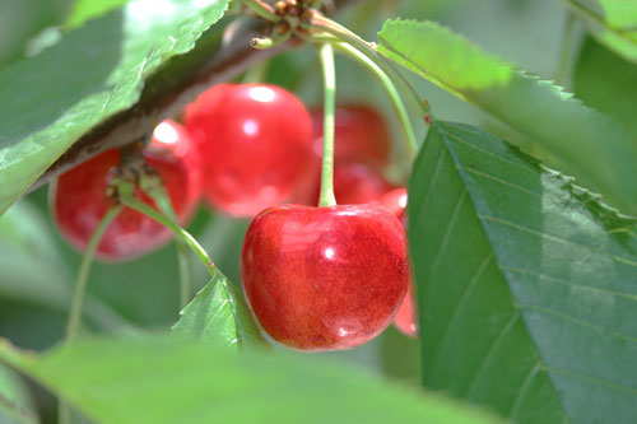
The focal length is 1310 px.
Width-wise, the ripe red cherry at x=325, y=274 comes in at 2 cm.
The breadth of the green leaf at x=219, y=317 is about 1 cm.
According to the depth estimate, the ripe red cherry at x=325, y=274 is 17 cm from the camera.
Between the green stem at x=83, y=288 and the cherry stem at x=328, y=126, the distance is 5 cm.
